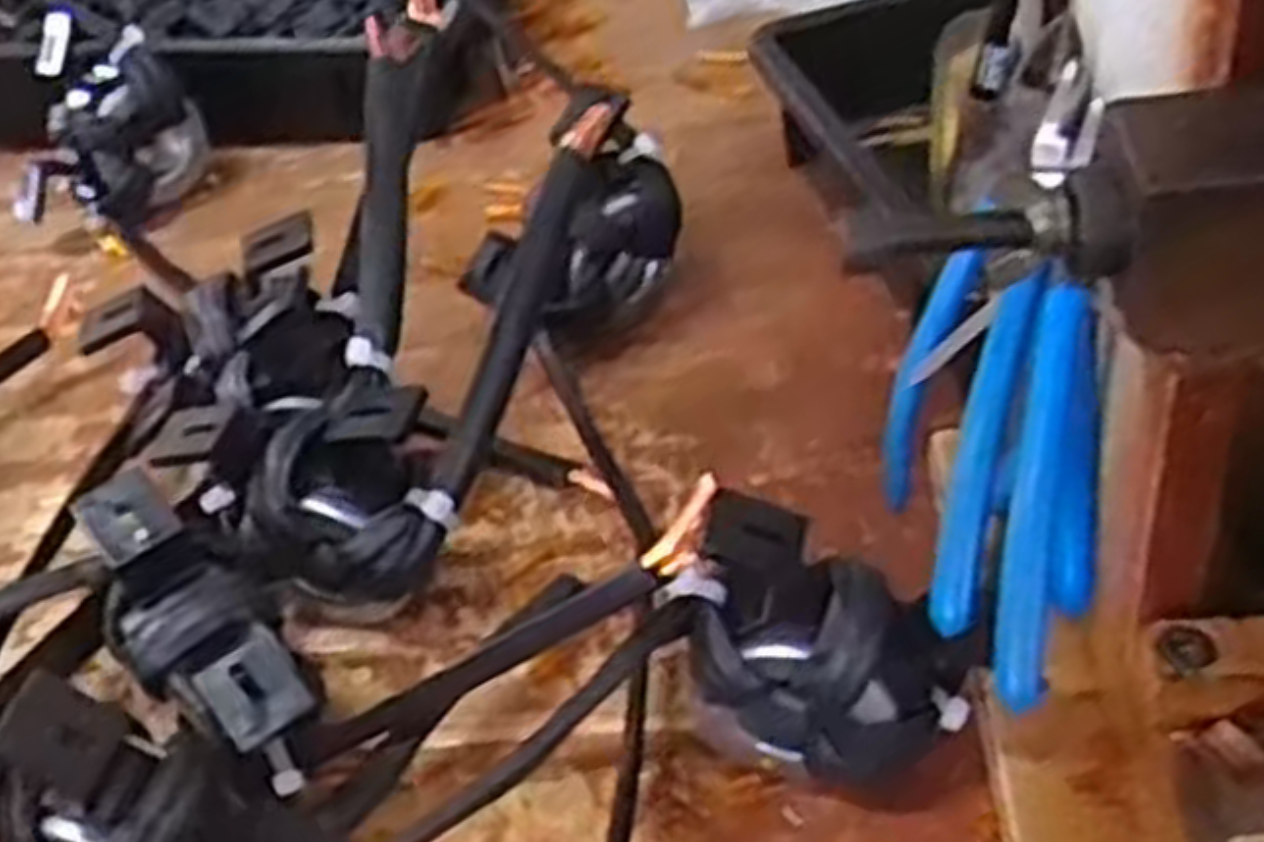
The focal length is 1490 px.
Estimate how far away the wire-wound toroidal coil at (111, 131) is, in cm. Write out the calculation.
Edges: (130, 22), (130, 226)
Actual size: about 10.2 cm
Apparent size = 226 - 22 = 204 px
Depth = focal length * actual size / apparent size = 1490 * 10.2 / 204 = 74.5 cm
